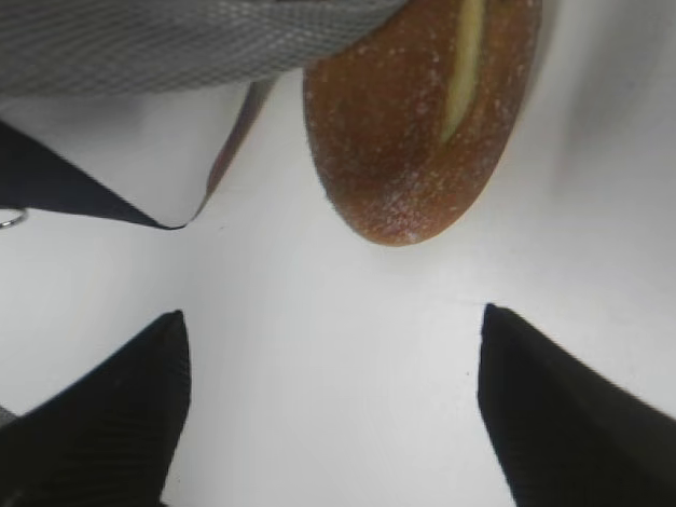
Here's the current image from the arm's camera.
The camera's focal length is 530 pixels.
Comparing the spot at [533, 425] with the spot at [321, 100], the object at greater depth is the spot at [321, 100].
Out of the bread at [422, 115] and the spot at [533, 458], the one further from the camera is the bread at [422, 115].
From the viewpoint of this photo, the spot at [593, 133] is 17.4 centimetres away.
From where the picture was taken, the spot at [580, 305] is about 18.4 centimetres away.
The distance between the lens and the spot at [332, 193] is 16.1 centimetres.
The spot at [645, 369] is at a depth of 17.9 centimetres.
